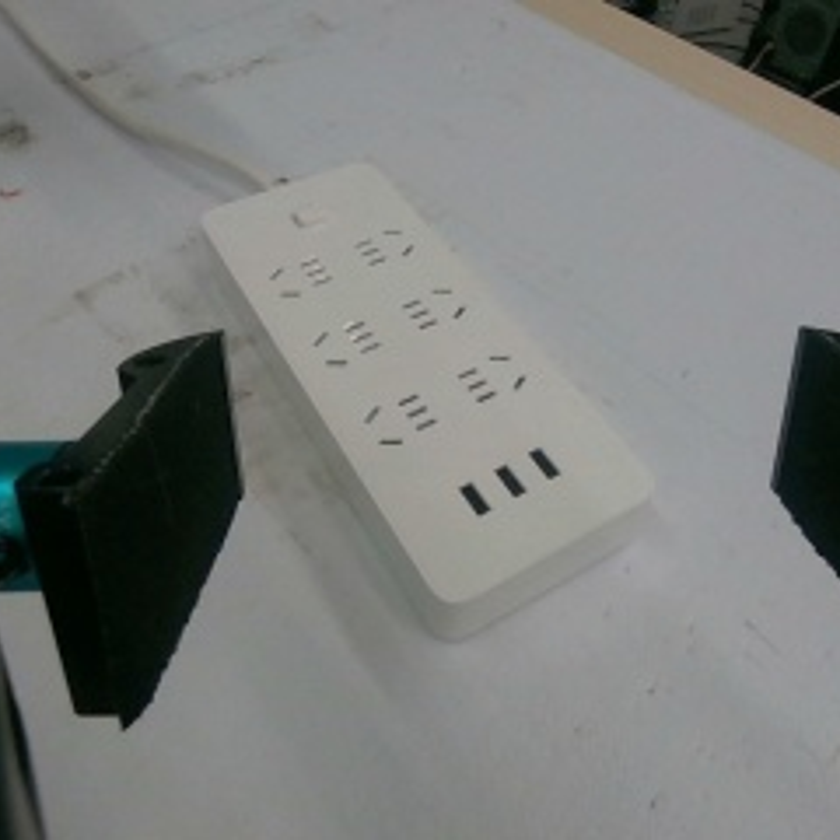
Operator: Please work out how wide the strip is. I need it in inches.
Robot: 3.3 inches
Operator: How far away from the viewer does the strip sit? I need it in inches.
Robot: 10.6 inches
